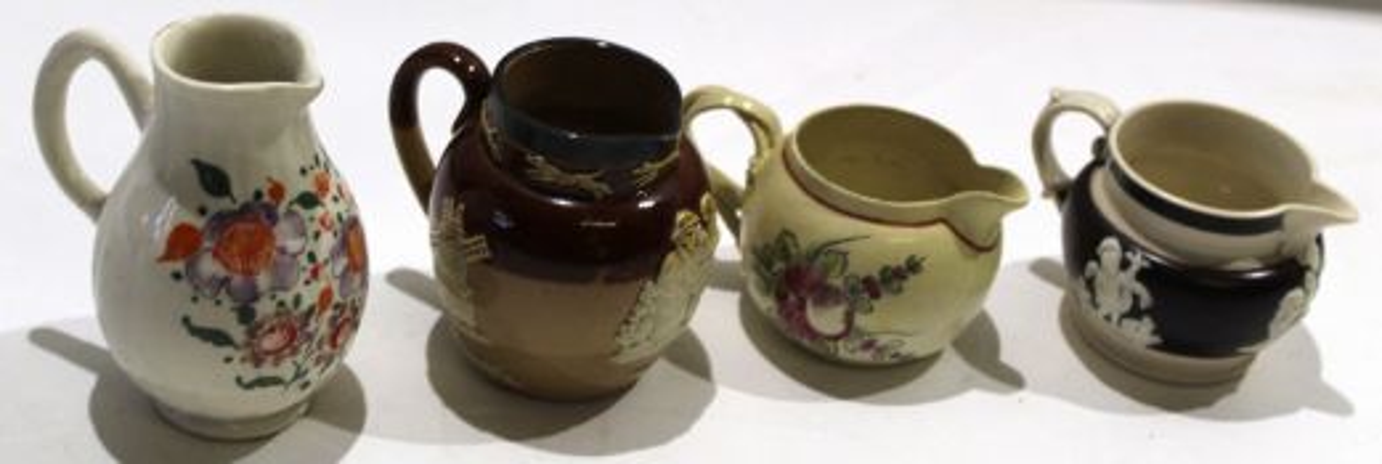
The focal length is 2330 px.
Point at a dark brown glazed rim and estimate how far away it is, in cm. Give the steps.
Location: (576, 139)
Edges: (489, 99), (680, 128)
Span in pixels = sqrt((680 - 489)**2 + (128 - 99)**2) = 193 px
True span ~ 5.4 cm
Distance from the camera = focal length * true span / span in pixels = 2330 * 5.4 / 193 = 65.2 cm
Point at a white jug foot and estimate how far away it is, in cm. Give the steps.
Location: (1152, 356)
Edges: (1067, 316), (1240, 377)
Span in pixels = sqrt((1240 - 1067)**2 + (377 - 316)**2) = 183 px
True span ~ 5.9 cm
Distance from the camera = focal length * true span / span in pixels = 2330 * 5.9 / 183 = 75.1 cm
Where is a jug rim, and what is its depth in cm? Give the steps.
Location: (1200, 208)
Edges: (1104, 149), (1354, 213)
Span in pixels = sqrt((1354 - 1104)**2 + (213 - 149)**2) = 258 px
True span ~ 7.9 cm
Distance from the camera = focal length * true span / span in pixels = 2330 * 7.9 / 258 = 71.3 cm
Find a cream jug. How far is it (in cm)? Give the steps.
Location: (866, 229)
Edges: (691, 104), (988, 285)
Span in pixels = sqrt((988 - 691)**2 + (285 - 104)**2) = 348 px
True span ~ 10.7 cm
Distance from the camera = focal length * true span / span in pixels = 2330 * 10.7 / 348 = 71.6 cm
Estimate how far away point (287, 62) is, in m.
0.631
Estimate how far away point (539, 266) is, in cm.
65.7
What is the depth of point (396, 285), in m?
0.760
